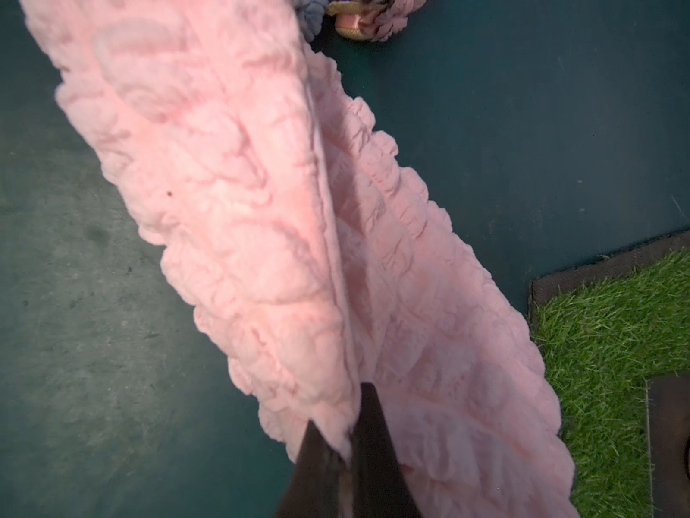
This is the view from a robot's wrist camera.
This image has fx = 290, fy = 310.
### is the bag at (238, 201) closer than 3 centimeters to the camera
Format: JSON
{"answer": false}

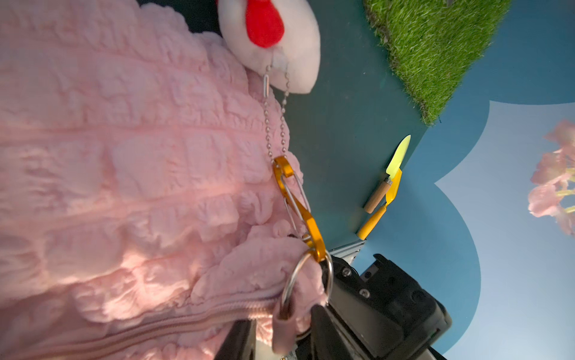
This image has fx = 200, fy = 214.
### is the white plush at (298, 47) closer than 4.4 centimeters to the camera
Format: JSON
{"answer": false}

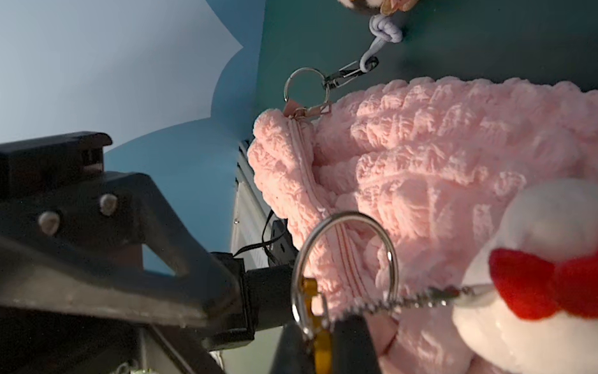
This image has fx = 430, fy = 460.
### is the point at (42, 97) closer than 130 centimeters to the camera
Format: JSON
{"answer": true}

